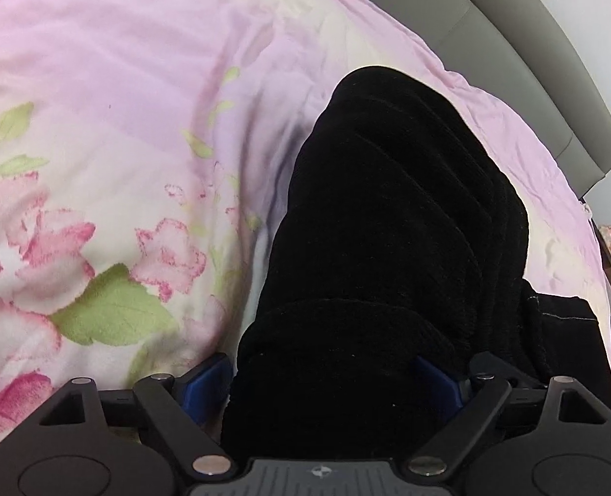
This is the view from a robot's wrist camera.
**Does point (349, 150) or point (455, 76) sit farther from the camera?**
point (455, 76)

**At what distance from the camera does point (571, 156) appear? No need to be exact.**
1128 mm

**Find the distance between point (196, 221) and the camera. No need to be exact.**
157 mm

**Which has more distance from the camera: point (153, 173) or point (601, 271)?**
point (601, 271)

